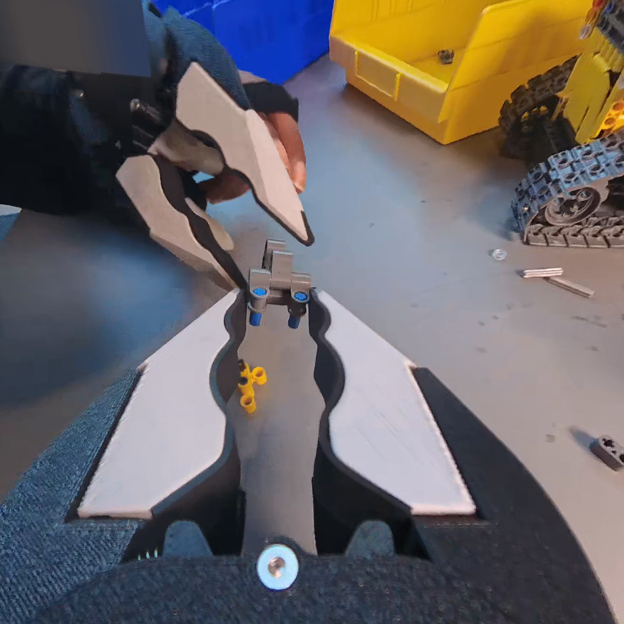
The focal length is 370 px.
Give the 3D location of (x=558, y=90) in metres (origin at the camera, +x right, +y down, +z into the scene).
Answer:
(0.181, -0.165, 0.303)

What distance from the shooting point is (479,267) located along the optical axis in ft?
0.861

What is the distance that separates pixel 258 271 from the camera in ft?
0.449

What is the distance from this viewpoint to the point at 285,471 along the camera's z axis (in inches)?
6.97

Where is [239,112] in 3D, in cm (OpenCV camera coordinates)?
(-3.4, -8.9, 16.8)

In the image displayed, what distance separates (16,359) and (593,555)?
0.323 metres

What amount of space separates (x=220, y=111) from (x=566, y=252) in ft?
0.786

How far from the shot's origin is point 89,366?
0.219m

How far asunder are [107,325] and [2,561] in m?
0.215

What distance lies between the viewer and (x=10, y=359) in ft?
0.735

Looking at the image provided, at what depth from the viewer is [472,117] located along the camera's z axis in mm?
353

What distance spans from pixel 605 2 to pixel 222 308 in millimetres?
319

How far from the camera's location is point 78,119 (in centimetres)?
19.7

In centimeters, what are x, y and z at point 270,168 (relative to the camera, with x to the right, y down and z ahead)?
(-2.0, -6.4, 16.7)

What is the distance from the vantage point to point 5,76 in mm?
273

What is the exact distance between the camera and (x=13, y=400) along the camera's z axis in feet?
0.672
